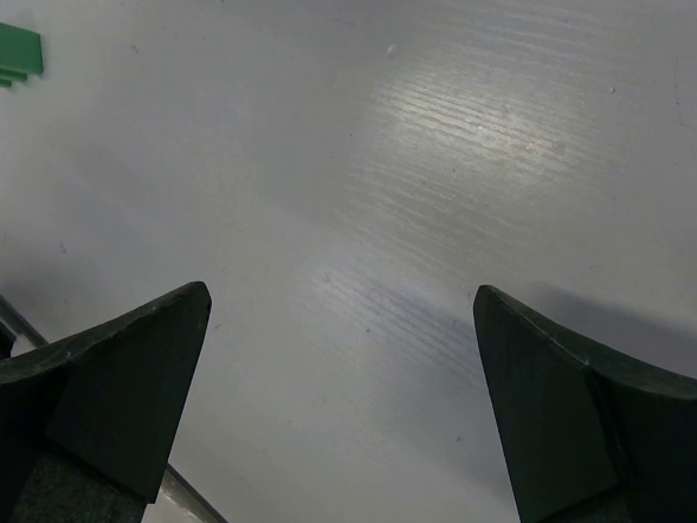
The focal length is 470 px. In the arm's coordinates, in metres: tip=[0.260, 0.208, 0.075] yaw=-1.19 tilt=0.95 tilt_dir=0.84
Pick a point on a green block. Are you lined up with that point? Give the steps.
Green block: pixel (4, 50)
Spot straight below the gripper: (417, 274)
Error right in the image ≈ -0.297 m
Error up in the image ≈ 0.137 m
Image right, in the arm's axes = (cos(yaw), sin(yaw)) = (cos(-1.19), sin(-1.19)) = (0.372, -0.928)
Image up, in the arm's axes = (-sin(yaw), cos(yaw)) = (0.928, 0.372)
Move = error right × image right + error up × image up = -0.297 × (0.372, -0.928) + 0.137 × (0.928, 0.372) = (0.017, 0.327) m
Target = tip + move = (0.260, 0.208) + (0.017, 0.327) = (0.277, 0.535) m
Distance to move = √(0.017² + 0.327²) = 0.327 m
Lined up (within 0.02 m)? 0.327 ≥ 0.02, so no
